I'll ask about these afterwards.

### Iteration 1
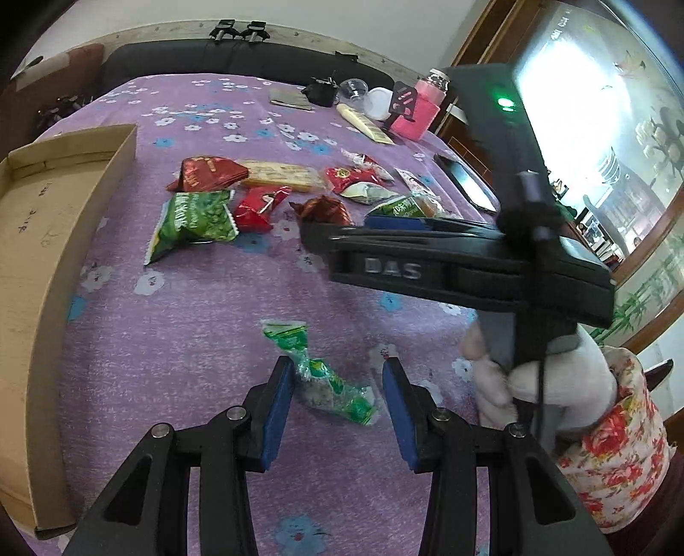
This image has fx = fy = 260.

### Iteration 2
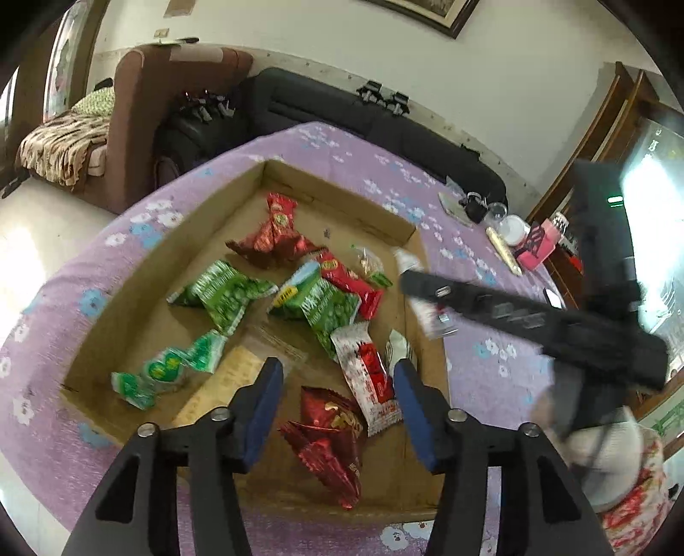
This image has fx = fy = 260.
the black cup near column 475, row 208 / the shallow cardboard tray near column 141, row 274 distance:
70.2 centimeters.
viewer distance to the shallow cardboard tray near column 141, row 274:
12.5 centimeters.
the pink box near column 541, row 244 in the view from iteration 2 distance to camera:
53.1 centimeters.
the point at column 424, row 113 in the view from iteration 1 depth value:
44.4 centimeters.
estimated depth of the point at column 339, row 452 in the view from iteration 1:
11.1 centimeters.
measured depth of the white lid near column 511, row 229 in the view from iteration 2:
59.6 centimeters.
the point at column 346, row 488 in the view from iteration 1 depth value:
10.0 centimeters.
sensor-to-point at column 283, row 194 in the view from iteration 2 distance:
29.7 centimeters.
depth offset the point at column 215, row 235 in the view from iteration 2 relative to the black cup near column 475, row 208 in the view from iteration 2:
-38.4 centimeters.
